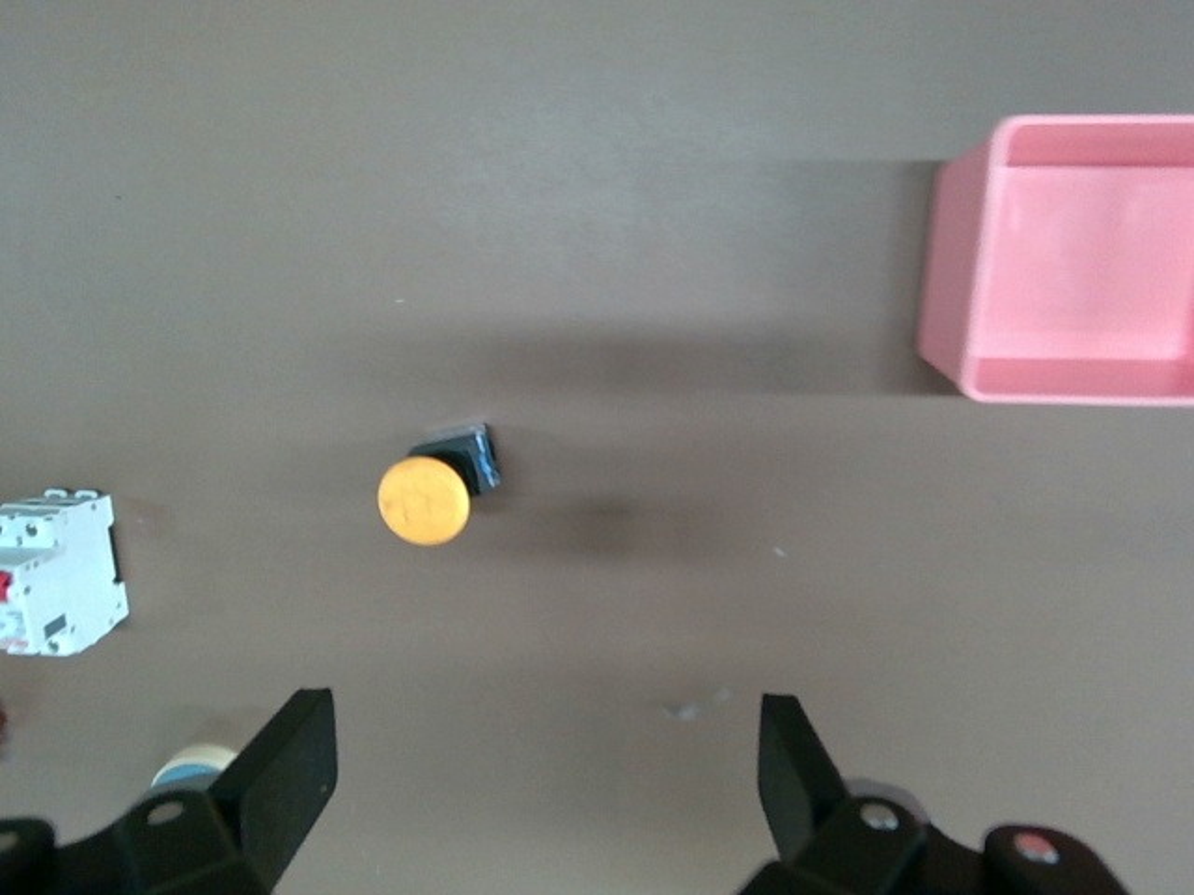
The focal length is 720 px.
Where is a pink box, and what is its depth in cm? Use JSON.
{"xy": [1058, 275], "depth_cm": 34.7}
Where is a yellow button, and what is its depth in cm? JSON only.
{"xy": [420, 493], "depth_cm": 30.4}
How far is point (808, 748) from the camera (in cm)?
12.4
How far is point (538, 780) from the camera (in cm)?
43.0
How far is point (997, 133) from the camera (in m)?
0.27
